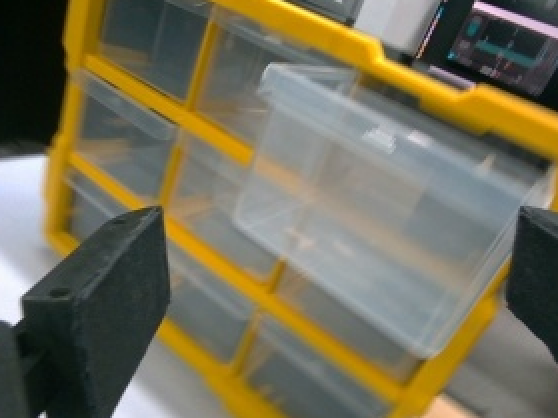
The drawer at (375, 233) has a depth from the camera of one hundred seventy-nine millimetres.
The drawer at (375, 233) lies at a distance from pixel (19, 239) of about four hundred thirty-two millimetres.
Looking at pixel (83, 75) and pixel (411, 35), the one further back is pixel (411, 35).
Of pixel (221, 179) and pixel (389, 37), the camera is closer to pixel (221, 179).
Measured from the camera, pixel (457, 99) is two hundred twenty-nine millimetres away.
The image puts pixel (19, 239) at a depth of four hundred seventy-three millimetres.
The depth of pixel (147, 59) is three hundred fifty-nine millimetres.
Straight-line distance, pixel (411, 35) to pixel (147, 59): one thousand four hundred eighty-one millimetres.
